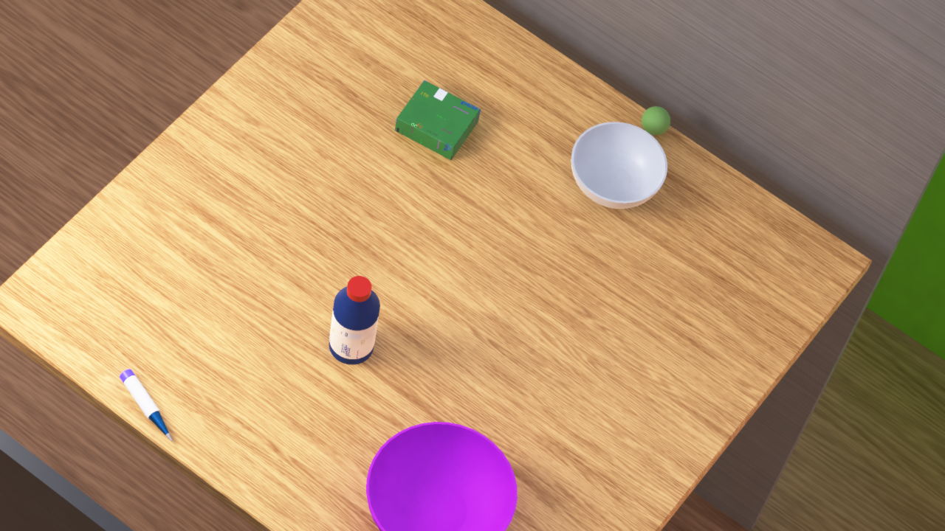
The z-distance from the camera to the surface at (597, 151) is 3.2 metres.
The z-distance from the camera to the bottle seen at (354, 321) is 2.9 metres.
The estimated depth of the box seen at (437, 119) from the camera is 3.2 metres.
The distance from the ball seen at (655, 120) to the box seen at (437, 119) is 0.3 metres.
